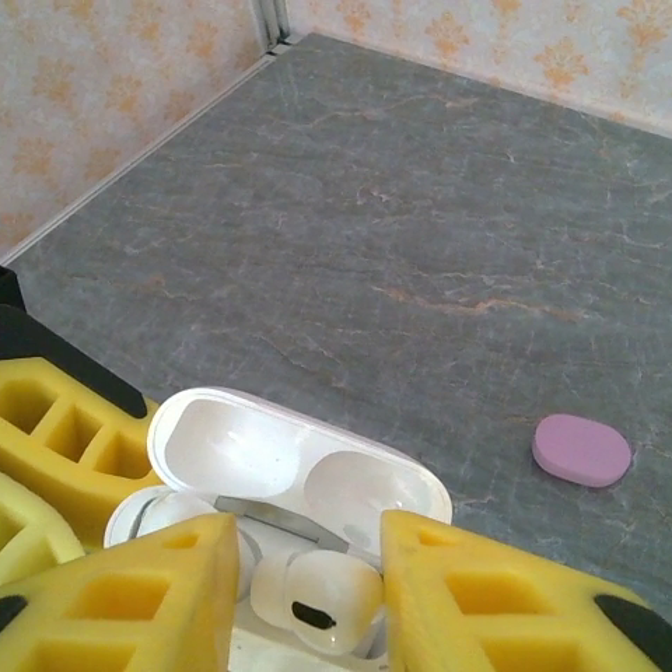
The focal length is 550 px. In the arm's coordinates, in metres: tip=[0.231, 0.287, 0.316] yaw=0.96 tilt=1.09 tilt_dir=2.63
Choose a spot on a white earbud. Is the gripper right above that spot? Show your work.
White earbud: at (319, 606)
Going straight down, the gripper lands at: (312, 546)
Gap right in the image ≈ 0.000 m
Gap up in the image ≈ -0.009 m
Image right, in the arm's axes = (cos(yaw), sin(yaw)) = (cos(0.96), sin(0.96)) = (0.574, 0.819)
Image up, in the arm's axes = (-sin(yaw), cos(yaw)) = (-0.819, 0.574)
Move = gap right × image right + gap up × image up = 0.000 × (0.574, 0.819) + (-0.009) × (-0.819, 0.574) = (0.007, -0.005) m
New position = tip + move = (0.231, 0.287) + (0.007, -0.005) = (0.238, 0.282) m
Distance to move = √(0.007² + (-0.005)²) = 0.009 m
Lined up (within 0.02 m)? 0.009 < 0.02, so yes
